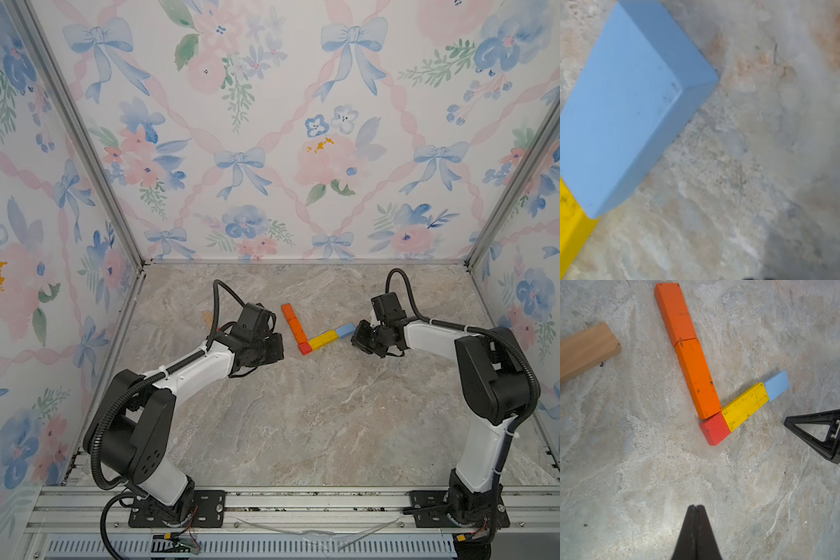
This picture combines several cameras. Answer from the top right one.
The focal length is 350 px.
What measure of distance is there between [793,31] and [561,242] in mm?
107

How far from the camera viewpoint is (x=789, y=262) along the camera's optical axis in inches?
3.87

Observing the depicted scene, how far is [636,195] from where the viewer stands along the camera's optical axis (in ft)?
0.428

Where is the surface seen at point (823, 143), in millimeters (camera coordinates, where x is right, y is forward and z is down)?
(30, 82, 1)

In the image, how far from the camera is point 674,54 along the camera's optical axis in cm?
9.1

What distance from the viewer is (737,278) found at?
0.366ft

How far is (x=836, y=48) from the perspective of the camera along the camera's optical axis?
73mm

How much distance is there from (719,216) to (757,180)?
0.019m

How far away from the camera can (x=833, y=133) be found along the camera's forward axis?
79 mm

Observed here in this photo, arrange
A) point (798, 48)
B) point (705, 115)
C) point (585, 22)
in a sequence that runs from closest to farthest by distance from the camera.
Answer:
point (798, 48) < point (705, 115) < point (585, 22)

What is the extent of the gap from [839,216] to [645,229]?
0.072 metres

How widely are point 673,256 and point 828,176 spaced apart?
2.57 inches

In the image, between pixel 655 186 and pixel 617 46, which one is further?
pixel 655 186

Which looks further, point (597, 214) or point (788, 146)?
point (597, 214)

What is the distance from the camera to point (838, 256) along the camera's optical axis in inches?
3.46

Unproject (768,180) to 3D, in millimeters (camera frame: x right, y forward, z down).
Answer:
(19, 95, 10)

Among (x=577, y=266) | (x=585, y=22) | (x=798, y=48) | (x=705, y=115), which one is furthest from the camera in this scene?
(x=577, y=266)

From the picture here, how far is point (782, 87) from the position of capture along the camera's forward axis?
0.084 m

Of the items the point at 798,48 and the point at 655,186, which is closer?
the point at 798,48

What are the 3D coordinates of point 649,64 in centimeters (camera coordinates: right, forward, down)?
(-1.2, 9.1, -1.8)

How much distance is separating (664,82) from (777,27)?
3.1 centimetres

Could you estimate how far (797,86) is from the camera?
3.22 inches

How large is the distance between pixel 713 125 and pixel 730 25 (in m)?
0.027
